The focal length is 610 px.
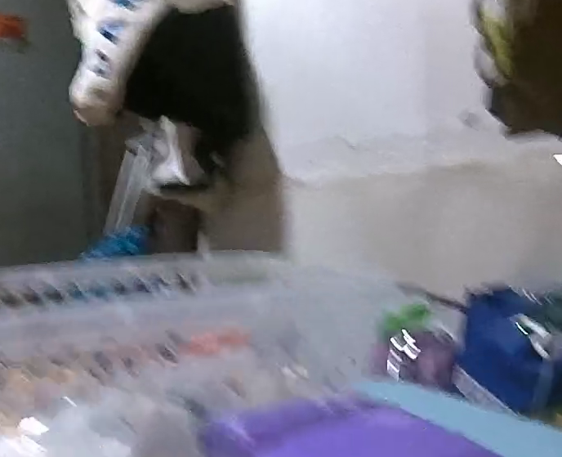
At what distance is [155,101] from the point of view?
4.574 feet

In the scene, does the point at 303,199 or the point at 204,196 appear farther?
the point at 204,196

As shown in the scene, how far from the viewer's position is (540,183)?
2.984 ft

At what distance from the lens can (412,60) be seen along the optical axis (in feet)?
3.683

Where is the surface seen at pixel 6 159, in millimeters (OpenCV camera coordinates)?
(-1211, -342, 2520)

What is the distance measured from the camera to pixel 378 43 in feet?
3.907

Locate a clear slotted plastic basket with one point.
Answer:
(120, 329)

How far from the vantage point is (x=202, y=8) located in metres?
1.519

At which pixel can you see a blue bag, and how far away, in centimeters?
(536, 345), 77.1 centimeters

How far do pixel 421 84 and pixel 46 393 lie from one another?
999mm

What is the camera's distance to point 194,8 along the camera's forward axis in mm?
1503

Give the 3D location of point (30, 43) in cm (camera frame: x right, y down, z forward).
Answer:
(-112.9, -88.4, 255.6)

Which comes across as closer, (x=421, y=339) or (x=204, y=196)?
(x=421, y=339)

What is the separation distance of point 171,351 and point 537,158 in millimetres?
810

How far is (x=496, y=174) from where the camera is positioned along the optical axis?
98.0 cm

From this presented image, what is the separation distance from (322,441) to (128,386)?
3.49 inches

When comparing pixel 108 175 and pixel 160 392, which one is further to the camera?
pixel 108 175

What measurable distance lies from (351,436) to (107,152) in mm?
2625

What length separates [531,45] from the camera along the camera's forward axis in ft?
2.073
